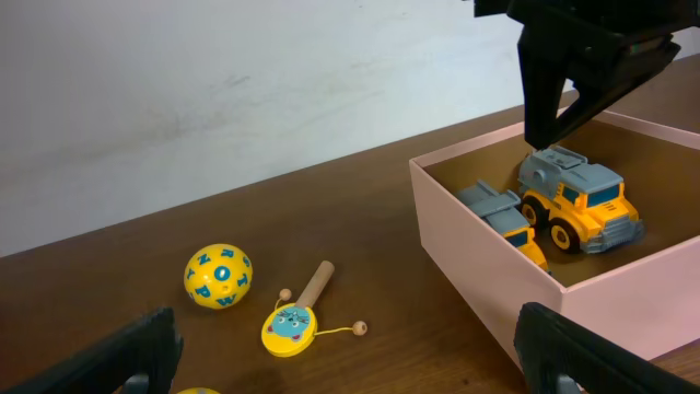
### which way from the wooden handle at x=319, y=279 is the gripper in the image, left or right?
right

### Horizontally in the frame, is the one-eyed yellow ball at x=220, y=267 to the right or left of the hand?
left

